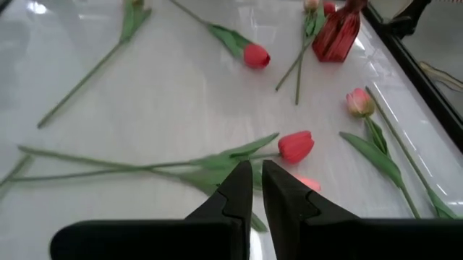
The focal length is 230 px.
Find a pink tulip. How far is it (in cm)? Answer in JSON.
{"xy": [360, 105], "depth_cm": 34.7}
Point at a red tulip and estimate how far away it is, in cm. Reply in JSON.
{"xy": [296, 143], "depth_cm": 28.4}
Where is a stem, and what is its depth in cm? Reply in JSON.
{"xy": [47, 118], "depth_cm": 29.6}
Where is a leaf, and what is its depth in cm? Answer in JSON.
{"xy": [386, 166], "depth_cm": 30.8}
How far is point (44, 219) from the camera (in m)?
0.229
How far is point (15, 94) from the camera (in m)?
0.311
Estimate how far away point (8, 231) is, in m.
0.220
